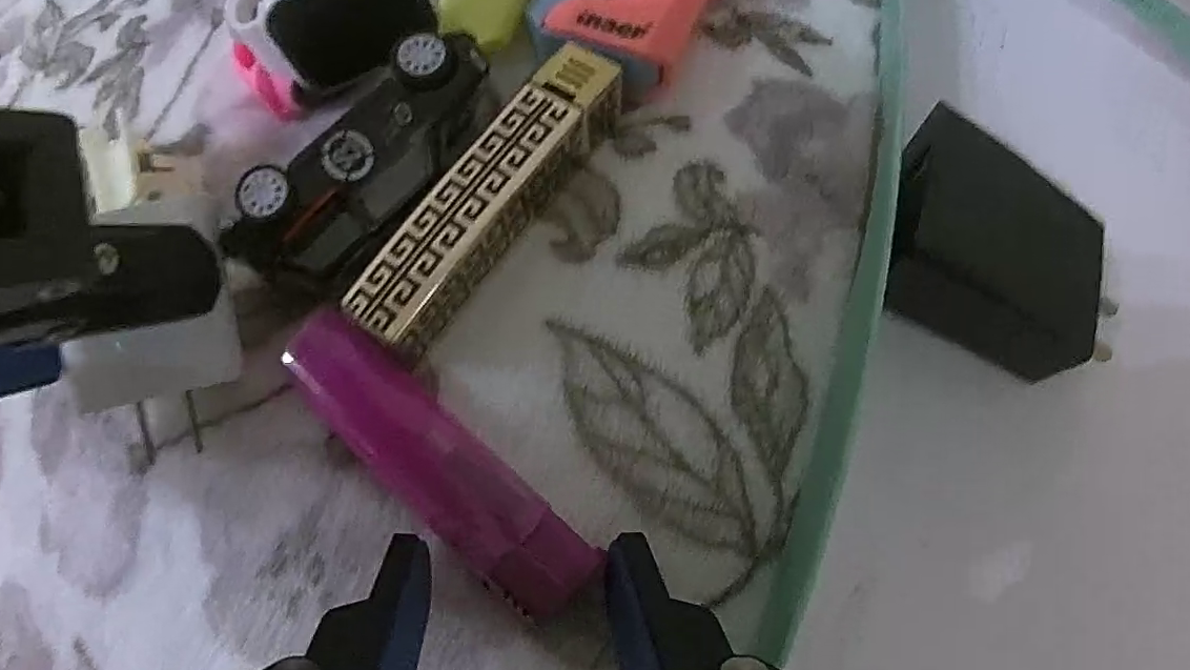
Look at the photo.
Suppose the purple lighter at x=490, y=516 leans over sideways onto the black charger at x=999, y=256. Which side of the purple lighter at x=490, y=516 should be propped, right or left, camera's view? Right.
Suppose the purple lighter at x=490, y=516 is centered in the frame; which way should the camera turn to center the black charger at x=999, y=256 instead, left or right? Right.
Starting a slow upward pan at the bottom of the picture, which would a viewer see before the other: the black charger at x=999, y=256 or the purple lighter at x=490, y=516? The purple lighter.
